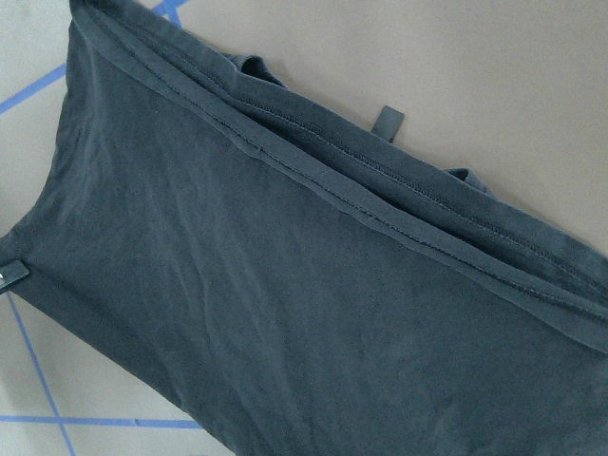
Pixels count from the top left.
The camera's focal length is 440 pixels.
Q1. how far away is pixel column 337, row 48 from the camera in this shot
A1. 307 mm

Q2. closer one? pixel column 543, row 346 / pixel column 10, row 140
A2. pixel column 543, row 346

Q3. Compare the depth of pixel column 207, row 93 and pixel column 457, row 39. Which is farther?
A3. pixel column 207, row 93

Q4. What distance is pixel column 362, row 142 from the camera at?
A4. 307 mm

